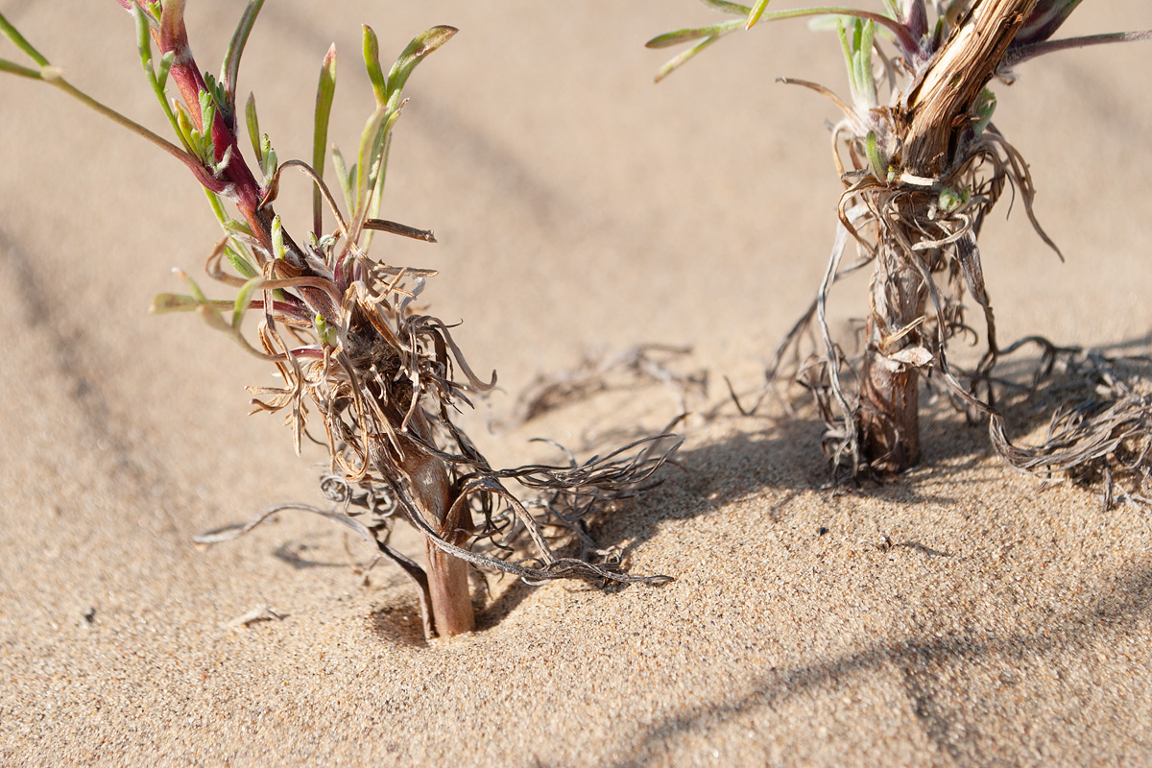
distance the spot at (677, 566) to the green needle-like leaf located at (322, 131) (cm): 10.3
the spot at (1118, 495) depth value (cm): 20.7
the spot at (204, 498) compared to the green needle-like leaf located at (322, 131), nearer: green needle-like leaf located at (322, 131)
distance camera to the spot at (766, 637) (cm): 18.5
the spot at (677, 566) distance from lens (cm): 20.1
